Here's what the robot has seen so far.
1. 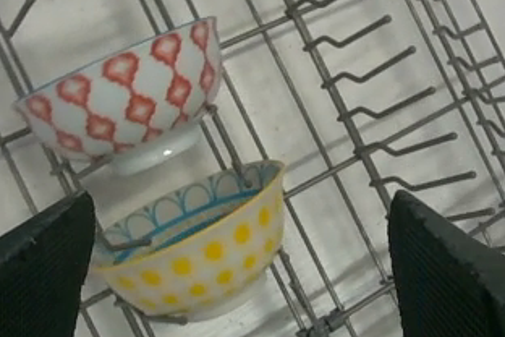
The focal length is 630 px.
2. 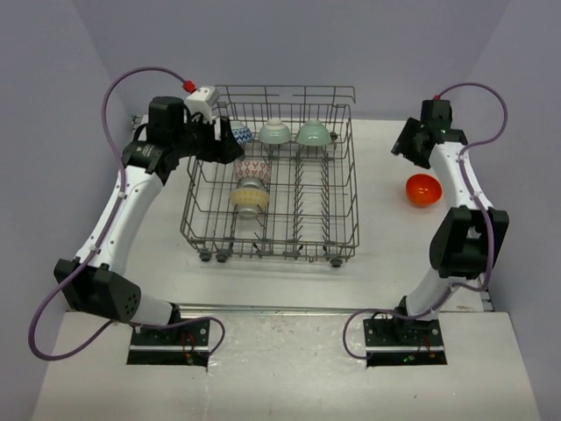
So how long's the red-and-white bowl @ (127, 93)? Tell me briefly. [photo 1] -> Maybe 9.1cm.
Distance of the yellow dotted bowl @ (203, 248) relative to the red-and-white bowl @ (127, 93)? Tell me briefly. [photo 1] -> Around 7.9cm, point to point.
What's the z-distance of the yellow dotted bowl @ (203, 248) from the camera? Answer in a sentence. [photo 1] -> It's about 29.2cm away.
